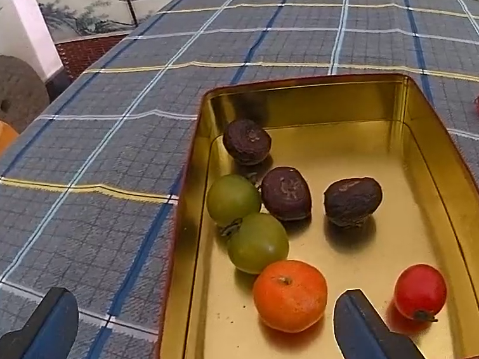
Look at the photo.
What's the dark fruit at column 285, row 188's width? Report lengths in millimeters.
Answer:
33 mm
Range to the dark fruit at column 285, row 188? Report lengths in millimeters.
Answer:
255 mm
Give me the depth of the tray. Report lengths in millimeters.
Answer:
323 mm
